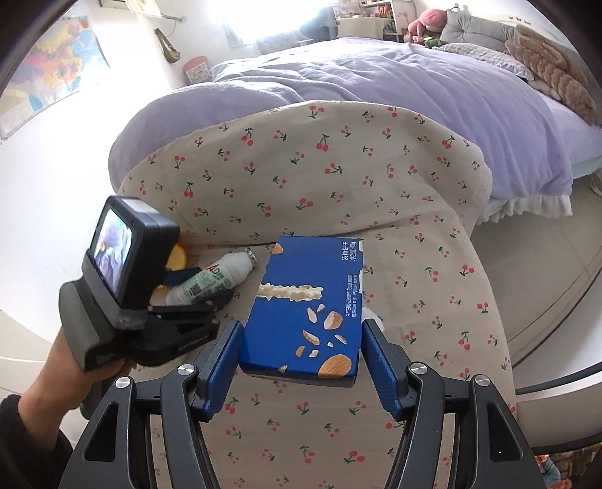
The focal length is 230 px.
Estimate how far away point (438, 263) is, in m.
0.219
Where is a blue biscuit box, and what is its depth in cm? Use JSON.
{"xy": [309, 304], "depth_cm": 11.7}
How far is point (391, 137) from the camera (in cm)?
21.5
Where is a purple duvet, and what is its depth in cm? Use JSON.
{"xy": [394, 75], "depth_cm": 23.2}
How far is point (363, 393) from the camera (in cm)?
17.6
